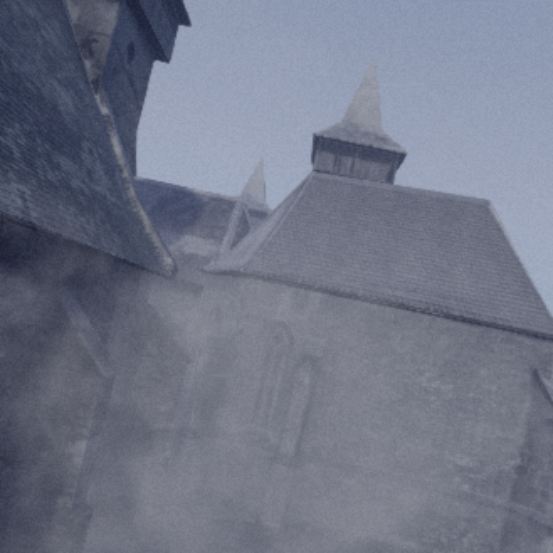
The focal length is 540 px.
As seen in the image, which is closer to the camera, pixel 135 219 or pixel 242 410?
pixel 135 219

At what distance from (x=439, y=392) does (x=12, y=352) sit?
11987 mm

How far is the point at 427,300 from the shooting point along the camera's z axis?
54.1 ft

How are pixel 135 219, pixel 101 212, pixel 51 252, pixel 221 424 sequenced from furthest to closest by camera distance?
pixel 221 424, pixel 135 219, pixel 101 212, pixel 51 252

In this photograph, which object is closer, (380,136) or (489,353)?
(489,353)

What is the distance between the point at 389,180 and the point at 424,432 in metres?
13.3

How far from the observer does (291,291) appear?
17555 millimetres

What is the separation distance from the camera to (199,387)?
16753 millimetres

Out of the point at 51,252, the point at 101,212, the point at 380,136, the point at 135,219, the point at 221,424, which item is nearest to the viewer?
the point at 51,252

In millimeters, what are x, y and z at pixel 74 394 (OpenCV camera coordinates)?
(-3436, 2049, 9337)

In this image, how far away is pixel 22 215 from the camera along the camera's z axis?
734cm

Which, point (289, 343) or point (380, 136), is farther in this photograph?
point (380, 136)

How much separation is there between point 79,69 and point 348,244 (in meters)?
9.50

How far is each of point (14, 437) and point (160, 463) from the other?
228 inches

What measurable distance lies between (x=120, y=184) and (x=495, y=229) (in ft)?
40.8

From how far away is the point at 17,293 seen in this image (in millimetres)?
8356

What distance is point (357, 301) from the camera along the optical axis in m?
17.0

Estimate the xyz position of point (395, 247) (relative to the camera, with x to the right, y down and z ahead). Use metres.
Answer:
(4.12, -0.93, 18.30)

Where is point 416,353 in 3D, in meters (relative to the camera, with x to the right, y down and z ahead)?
(4.35, 2.43, 16.31)

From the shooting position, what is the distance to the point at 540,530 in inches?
551

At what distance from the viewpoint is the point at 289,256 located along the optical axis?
18.3 meters

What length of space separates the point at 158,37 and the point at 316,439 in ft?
43.1

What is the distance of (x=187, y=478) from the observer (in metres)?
16.5
